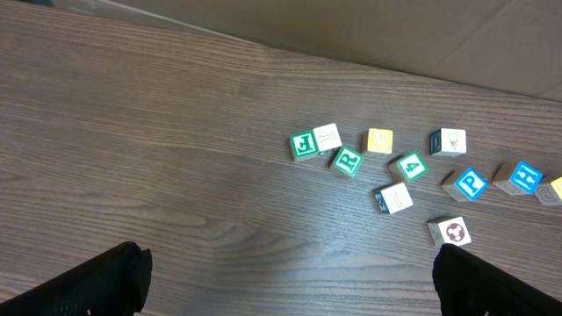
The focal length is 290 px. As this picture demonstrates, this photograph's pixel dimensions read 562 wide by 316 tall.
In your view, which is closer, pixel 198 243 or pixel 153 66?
pixel 198 243

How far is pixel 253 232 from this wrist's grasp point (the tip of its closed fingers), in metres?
0.280

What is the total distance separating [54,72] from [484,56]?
1.907ft

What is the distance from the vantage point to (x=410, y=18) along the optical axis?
314mm

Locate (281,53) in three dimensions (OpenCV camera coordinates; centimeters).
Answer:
(0.0, -15.3, 41.4)

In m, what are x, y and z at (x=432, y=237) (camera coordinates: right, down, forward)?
(0.192, 0.100, 0.361)

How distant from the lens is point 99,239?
14.40 inches

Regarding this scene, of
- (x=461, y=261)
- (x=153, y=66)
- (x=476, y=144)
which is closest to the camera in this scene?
(x=461, y=261)

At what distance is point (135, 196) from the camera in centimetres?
37.6

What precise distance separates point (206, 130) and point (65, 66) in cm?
23.6

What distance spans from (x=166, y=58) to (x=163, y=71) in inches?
0.83

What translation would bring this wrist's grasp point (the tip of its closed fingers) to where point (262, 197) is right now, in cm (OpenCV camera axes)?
(-2.5, 1.7, 27.9)

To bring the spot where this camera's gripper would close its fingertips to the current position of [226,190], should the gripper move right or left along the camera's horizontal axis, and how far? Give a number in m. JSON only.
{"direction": "left", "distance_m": 0.071}

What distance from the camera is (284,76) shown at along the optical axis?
0.407 m

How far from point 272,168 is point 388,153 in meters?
0.149

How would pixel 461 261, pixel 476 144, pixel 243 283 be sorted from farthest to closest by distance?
pixel 476 144 > pixel 243 283 > pixel 461 261

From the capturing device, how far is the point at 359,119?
0.394 m

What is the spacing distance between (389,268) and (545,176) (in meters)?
0.236

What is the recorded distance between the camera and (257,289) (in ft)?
1.158

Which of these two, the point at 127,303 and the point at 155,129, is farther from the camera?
the point at 155,129

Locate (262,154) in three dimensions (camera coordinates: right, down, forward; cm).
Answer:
(-2.6, -0.6, 38.6)

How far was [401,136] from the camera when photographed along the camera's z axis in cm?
38.8

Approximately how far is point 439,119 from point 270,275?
12.16 inches

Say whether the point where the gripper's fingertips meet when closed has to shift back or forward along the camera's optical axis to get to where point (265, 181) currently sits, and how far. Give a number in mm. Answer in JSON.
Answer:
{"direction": "forward", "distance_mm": 283}

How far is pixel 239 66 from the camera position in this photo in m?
0.411

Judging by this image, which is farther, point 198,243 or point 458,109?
point 458,109

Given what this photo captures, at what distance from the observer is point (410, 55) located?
1.224 feet
